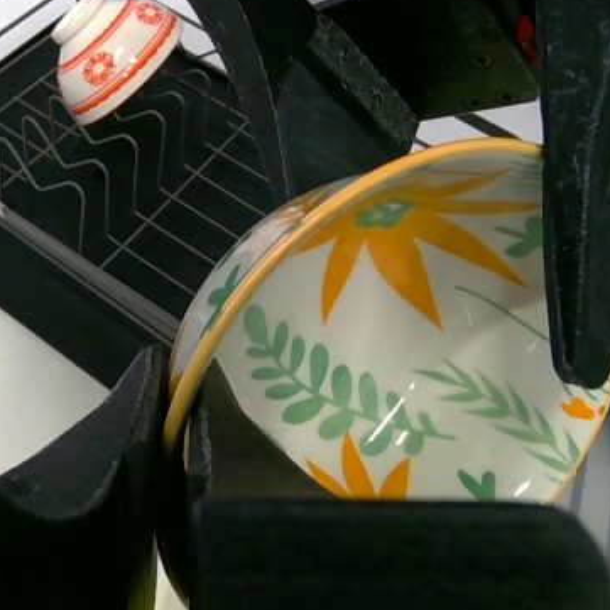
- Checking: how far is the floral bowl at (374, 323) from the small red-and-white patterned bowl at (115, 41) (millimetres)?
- about 360 millimetres
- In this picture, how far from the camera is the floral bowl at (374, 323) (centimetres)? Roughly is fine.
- about 18 centimetres
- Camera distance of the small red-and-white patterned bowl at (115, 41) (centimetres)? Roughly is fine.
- about 47 centimetres
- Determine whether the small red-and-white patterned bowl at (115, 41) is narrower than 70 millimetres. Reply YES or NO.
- NO
